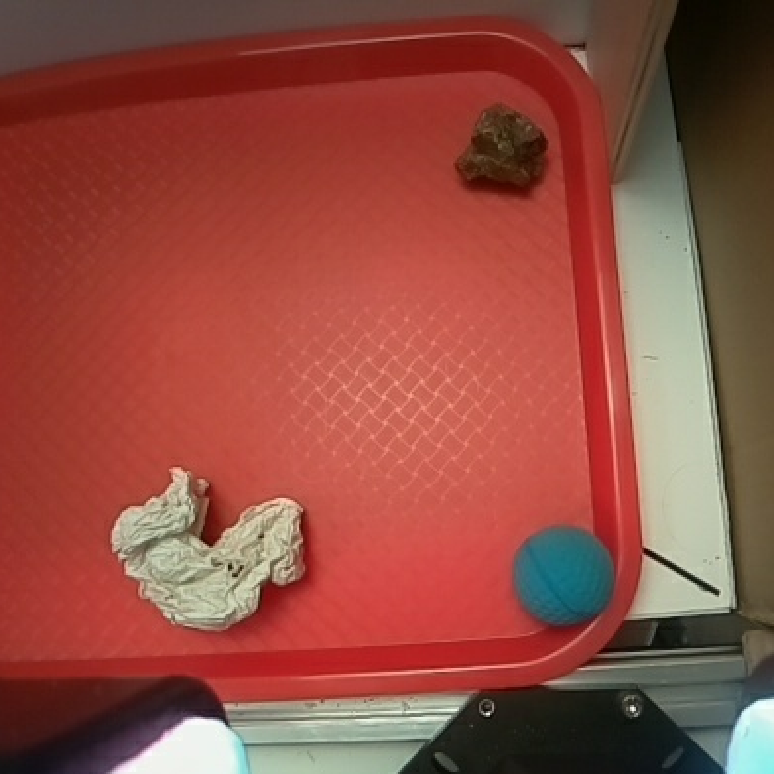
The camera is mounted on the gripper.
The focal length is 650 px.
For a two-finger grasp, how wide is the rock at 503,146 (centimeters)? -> around 3.7 centimeters
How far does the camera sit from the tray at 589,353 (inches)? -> around 11.5 inches
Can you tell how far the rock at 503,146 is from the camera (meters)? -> around 0.290 meters
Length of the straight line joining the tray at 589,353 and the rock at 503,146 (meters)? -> around 0.102 meters
